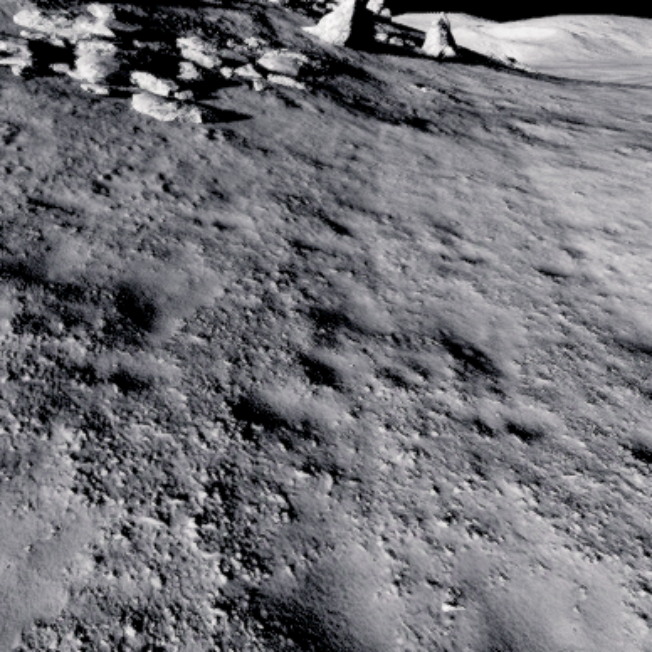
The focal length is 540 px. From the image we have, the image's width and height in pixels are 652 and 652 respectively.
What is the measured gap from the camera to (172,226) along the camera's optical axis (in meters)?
8.97

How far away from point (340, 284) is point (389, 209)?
333 cm

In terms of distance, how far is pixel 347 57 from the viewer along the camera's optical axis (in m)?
23.9

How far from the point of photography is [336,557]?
4179mm

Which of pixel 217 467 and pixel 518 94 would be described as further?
pixel 518 94

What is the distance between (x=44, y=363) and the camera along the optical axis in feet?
19.0

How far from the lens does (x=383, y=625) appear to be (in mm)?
3730

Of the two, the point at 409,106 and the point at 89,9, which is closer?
the point at 409,106

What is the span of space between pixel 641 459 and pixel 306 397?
352 centimetres

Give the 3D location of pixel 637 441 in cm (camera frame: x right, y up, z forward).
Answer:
(332, -123, 546)

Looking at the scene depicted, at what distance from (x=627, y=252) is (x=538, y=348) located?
390 cm

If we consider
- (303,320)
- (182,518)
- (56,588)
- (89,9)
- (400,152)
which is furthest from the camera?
(89,9)

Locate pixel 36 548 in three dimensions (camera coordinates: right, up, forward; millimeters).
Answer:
(-2157, -1674, 4037)

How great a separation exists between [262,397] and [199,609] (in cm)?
235

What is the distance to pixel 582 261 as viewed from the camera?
9.18 meters

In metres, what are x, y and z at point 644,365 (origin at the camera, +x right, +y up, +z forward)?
(4.09, -0.51, 6.64)

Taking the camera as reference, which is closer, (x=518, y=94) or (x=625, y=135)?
(x=625, y=135)

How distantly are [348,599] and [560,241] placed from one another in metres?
8.11

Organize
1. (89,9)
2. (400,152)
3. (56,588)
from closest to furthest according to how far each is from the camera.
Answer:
(56,588) < (400,152) < (89,9)

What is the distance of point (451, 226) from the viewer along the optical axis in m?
10.2

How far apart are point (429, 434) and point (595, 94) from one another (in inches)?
1043

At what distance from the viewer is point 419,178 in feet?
40.3

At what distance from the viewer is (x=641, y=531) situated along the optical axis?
4.48 m
